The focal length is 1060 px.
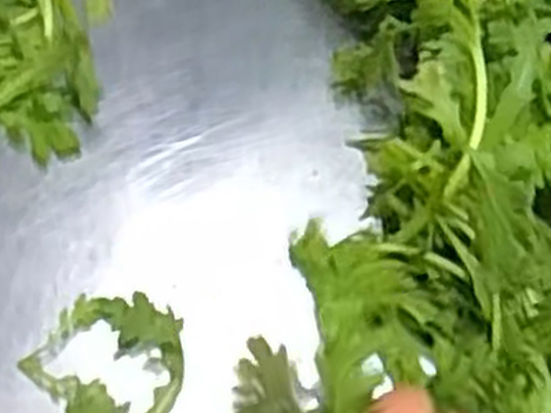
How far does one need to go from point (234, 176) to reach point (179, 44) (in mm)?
95

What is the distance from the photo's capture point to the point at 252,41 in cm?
61.7

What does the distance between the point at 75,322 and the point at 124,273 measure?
3.6 cm

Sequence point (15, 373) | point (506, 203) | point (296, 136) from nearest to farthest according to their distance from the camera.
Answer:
point (506, 203) → point (15, 373) → point (296, 136)

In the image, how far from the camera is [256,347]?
0.432 meters

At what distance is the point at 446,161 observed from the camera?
47.2 cm

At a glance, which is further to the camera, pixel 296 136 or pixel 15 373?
pixel 296 136

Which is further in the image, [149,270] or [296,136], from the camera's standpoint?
[296,136]

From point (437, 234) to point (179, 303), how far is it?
0.130m

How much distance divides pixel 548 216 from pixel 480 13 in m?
0.102

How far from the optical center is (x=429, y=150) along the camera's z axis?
0.471m

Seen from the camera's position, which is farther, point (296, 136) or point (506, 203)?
point (296, 136)

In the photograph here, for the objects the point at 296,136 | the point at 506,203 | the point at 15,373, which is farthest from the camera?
the point at 296,136

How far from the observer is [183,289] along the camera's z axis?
1.734ft

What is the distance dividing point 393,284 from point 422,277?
30 millimetres

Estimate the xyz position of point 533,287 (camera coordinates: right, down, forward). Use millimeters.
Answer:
(113, 35, 471)

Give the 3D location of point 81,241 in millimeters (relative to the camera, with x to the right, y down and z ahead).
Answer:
(-98, 18, 537)

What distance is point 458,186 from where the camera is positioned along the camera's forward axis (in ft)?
1.554

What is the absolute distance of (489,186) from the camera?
44.1cm

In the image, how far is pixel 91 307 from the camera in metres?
0.513

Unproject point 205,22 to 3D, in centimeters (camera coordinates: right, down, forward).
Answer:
(-4.1, -10.8, 62.1)

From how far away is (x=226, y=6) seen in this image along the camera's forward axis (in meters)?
0.631

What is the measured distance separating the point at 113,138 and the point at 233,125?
2.61 inches
